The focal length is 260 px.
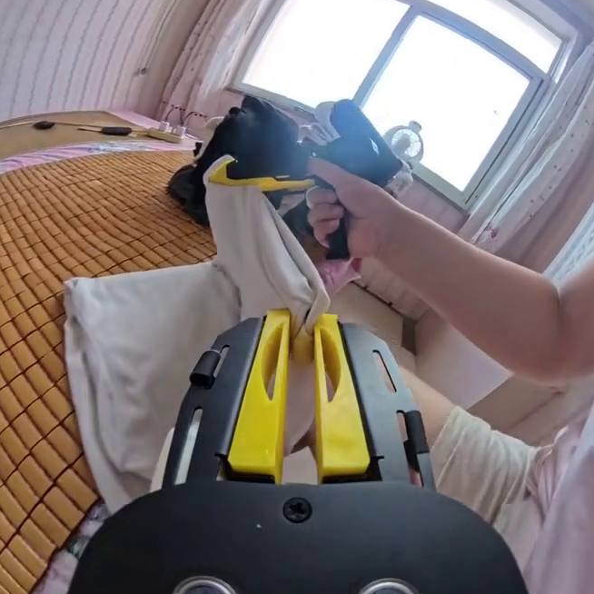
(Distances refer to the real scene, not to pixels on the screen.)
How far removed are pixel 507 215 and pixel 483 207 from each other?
20.0 centimetres

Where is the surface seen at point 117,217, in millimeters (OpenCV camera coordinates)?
(-441, -197, 524)

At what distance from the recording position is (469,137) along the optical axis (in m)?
1.45

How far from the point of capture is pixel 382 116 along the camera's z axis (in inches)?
64.02

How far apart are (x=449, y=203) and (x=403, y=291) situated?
2.594 feet

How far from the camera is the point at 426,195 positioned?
164.9 centimetres

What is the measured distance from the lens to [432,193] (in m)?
1.63

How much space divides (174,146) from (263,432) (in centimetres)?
148.9

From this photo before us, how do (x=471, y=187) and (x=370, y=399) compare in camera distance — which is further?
(x=471, y=187)

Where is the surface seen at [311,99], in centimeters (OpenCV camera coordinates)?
(10.4, -165.5, 177.1)

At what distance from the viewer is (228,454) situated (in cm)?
6.0

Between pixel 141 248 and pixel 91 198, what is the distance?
28.2 centimetres

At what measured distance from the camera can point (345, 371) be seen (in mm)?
87

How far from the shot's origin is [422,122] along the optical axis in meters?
1.53

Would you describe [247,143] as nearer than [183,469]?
No

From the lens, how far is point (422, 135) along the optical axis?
1575 mm

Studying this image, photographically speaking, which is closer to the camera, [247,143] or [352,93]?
[247,143]

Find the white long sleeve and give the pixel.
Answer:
[141,355]
